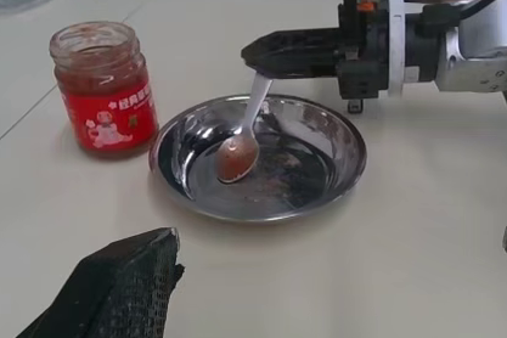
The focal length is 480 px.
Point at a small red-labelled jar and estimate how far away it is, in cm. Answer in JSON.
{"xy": [101, 74], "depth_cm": 29.9}
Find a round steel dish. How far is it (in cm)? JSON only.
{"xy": [309, 165], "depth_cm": 33.4}
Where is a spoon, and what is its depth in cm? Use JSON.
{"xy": [238, 151], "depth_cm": 33.3}
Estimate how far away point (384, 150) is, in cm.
35.0
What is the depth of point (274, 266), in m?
0.271
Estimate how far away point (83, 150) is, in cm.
34.9
